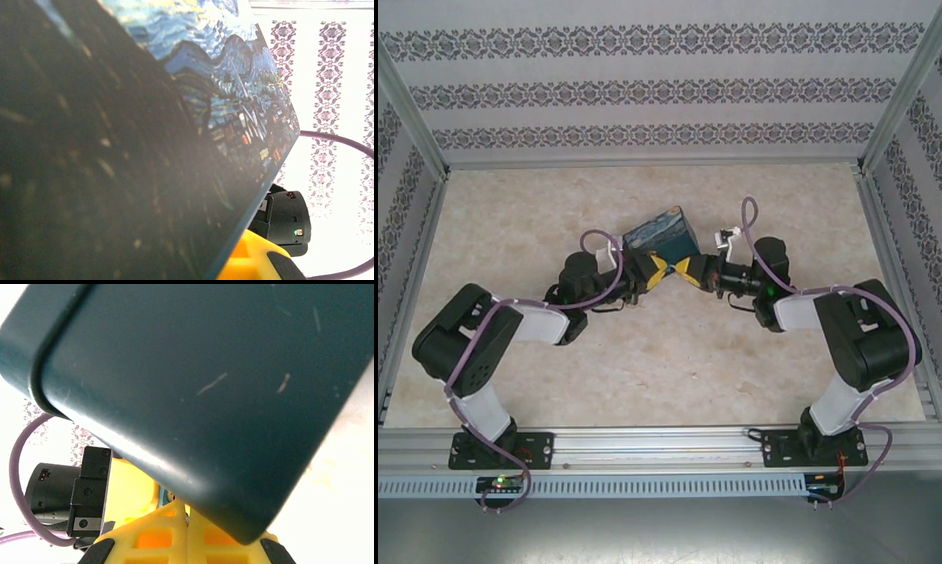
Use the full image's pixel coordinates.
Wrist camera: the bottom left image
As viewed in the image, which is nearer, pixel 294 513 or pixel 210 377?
pixel 210 377

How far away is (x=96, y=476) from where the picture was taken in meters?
0.176

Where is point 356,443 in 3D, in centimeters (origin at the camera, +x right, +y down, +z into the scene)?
(13.0, 1.3, 17.5)

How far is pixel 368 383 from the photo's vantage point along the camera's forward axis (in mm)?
170

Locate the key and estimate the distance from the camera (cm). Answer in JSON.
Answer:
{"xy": [187, 516], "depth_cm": 7.8}

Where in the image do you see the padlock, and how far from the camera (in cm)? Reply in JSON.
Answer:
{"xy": [161, 498], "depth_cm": 11.5}

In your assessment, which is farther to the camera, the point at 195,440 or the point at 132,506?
the point at 132,506

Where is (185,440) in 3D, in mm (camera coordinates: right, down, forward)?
(0, 3, 53)

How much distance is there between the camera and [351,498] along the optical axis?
0.175 m

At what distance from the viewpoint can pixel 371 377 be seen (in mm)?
168

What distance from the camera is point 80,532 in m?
0.170

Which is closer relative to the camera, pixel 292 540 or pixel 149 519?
pixel 149 519

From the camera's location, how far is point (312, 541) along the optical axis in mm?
210

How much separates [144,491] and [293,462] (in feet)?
0.283

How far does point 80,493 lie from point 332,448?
0.210 m

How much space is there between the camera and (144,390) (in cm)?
5.5

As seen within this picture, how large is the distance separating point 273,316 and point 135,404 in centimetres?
3.6

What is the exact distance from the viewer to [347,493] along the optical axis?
0.178m

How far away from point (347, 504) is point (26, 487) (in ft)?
0.936
